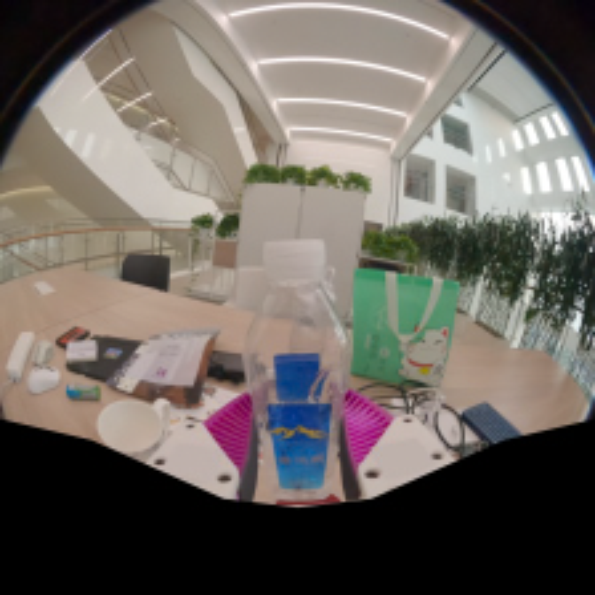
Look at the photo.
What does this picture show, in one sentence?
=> It shows a fisheye view of a cluttered wooden table in an airy indoor space, with a clear bottle right in front of the gripper.
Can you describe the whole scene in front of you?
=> I'm at a wooden table in a bright, modern building with white walls, curved strip lights on the ceiling and lots of green plants. A clear bottle with a blue label stands between my gripper's fingers, with a green bag bearing a cartoon cat to its right. On the left of the table are a white cup, a packet and various small items.
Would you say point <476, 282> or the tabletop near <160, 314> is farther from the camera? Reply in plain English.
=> Given point <476, 282> and the tabletop near <160, 314>, the farther one from the lens is point <476, 282>.
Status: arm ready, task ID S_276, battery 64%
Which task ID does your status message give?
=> S_276
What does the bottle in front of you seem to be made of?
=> Clear plastic
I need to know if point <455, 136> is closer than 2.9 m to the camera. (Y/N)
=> N
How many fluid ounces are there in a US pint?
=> 16 fluid ounces
